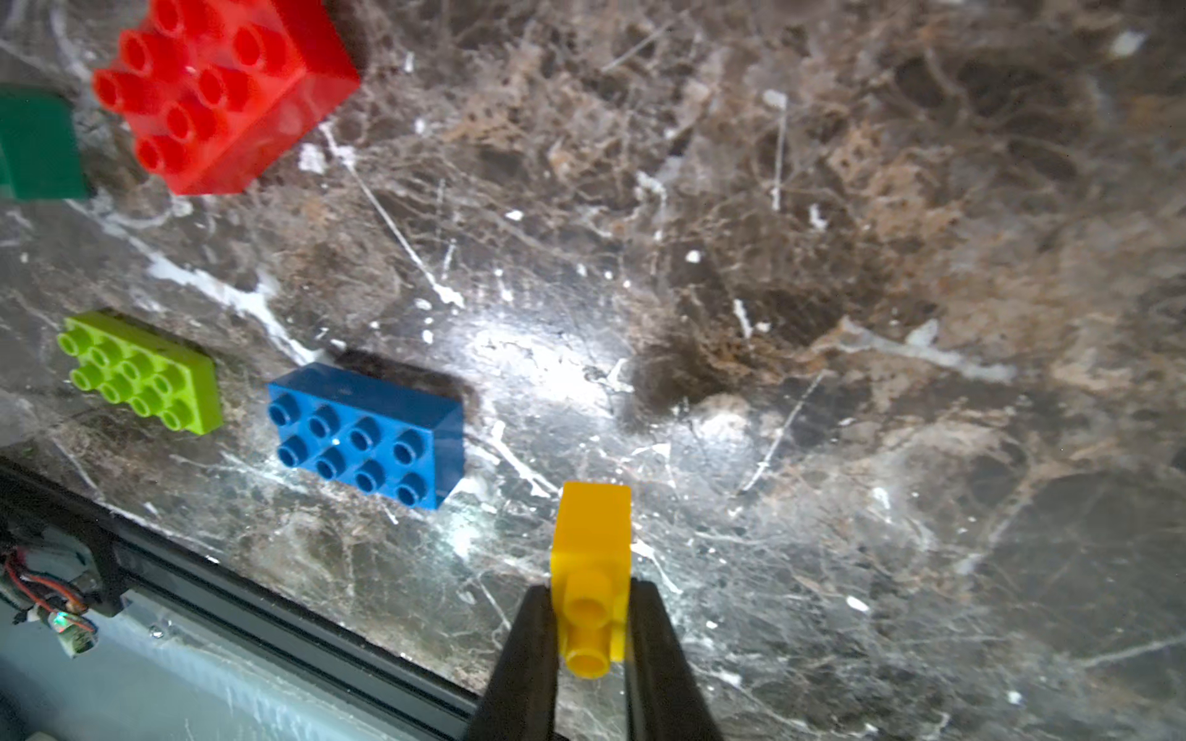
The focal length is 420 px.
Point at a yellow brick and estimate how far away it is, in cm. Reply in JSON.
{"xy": [592, 532], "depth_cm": 8.3}
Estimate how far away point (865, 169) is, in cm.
9.5
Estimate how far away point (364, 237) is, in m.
0.13
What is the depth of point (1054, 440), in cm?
10.5
